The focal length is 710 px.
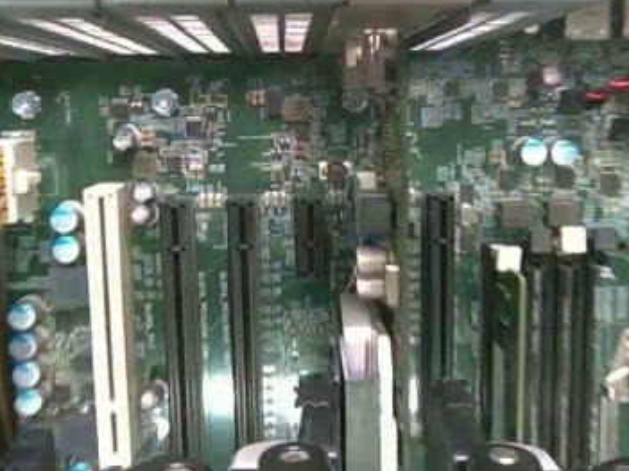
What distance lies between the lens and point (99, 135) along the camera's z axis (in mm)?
217

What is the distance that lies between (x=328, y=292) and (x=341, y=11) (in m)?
0.121

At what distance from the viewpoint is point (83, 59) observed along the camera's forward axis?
8.41 inches

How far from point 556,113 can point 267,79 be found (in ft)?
0.303

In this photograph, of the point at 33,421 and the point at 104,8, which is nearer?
the point at 104,8

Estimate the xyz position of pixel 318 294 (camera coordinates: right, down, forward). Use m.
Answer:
(0.001, 0.019, 0.228)

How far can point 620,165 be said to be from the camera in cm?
22.5

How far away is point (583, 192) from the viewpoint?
0.226m

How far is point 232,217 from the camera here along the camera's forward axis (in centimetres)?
21.3

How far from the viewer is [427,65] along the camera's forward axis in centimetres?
21.8

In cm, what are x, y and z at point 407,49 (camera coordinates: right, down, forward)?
(2.7, -5.4, 19.9)

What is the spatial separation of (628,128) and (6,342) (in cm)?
20.7

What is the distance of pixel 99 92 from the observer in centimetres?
21.5

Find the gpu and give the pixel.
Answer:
(370, 414)

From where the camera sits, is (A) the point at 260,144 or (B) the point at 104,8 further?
(A) the point at 260,144

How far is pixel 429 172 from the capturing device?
8.77 inches
